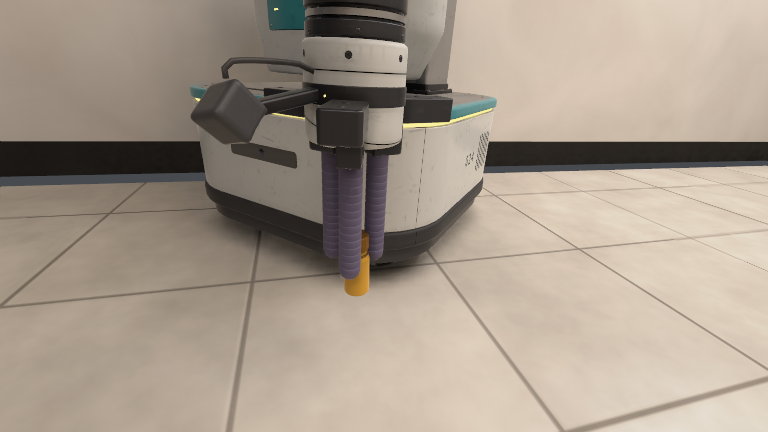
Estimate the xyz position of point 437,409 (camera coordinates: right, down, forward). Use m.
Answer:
(0.052, 0.190, 0.325)

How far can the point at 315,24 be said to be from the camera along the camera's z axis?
189 millimetres

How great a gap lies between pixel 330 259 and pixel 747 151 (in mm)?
2032

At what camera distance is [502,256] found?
0.607 metres

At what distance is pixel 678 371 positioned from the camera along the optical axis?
15.14 inches

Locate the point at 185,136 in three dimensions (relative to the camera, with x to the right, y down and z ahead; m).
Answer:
(-0.544, -0.218, 0.909)

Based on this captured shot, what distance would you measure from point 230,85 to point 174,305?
39.2 centimetres

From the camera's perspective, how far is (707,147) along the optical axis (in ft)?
4.734

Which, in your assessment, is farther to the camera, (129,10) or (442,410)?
(129,10)

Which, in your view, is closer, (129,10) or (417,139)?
(417,139)

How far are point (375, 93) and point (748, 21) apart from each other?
1827mm

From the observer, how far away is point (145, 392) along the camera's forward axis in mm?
325

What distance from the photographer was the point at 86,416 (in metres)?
0.300

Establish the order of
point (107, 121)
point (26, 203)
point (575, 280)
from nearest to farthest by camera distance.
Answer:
point (575, 280), point (26, 203), point (107, 121)

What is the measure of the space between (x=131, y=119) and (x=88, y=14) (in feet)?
0.771

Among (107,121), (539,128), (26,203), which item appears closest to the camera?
(26,203)

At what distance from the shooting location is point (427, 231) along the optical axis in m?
0.498

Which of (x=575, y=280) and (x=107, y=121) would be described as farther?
(x=107, y=121)

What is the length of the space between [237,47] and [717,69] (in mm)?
1729

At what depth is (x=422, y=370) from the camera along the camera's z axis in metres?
0.366

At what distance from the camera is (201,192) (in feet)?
2.676

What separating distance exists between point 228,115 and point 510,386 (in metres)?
0.367

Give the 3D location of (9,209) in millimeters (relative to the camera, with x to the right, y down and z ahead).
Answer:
(-761, -13, 674)
